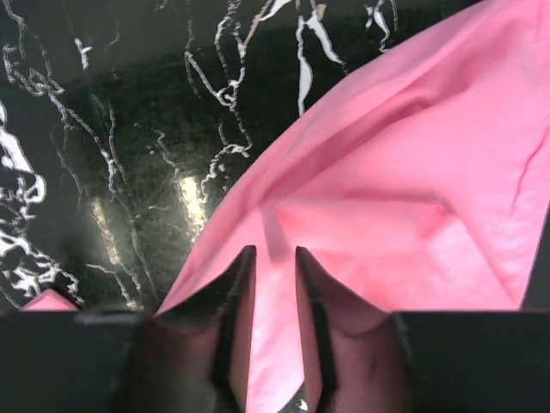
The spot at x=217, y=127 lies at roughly 8.1 in from the camera.
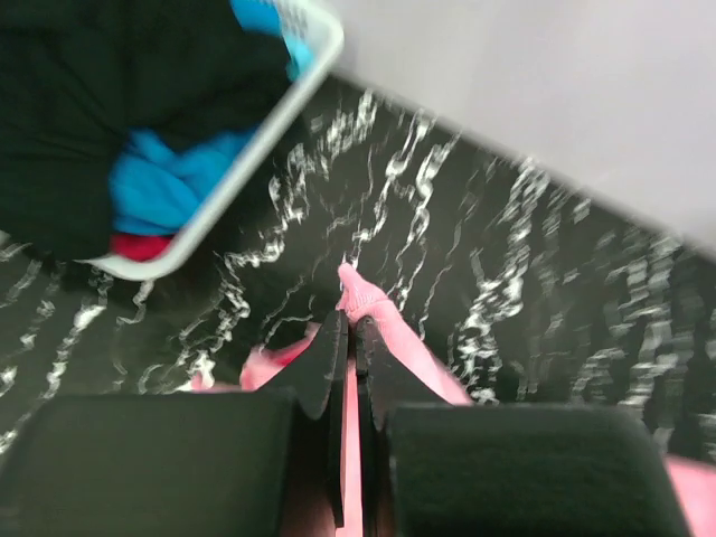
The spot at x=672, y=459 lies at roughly 20.0 in from the camera.
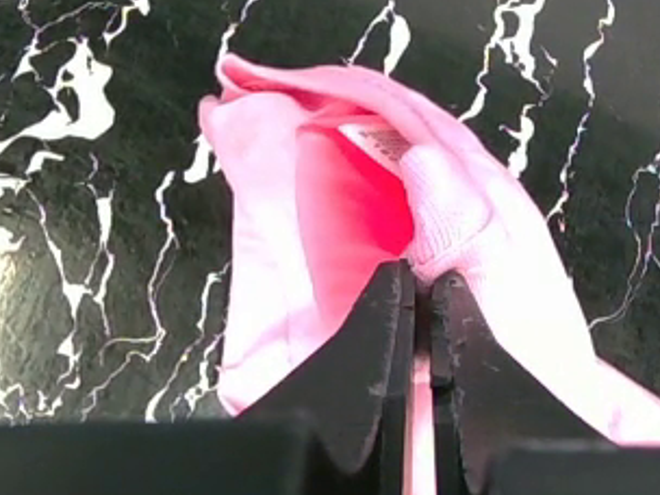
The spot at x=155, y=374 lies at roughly 13.5 in from the camera.
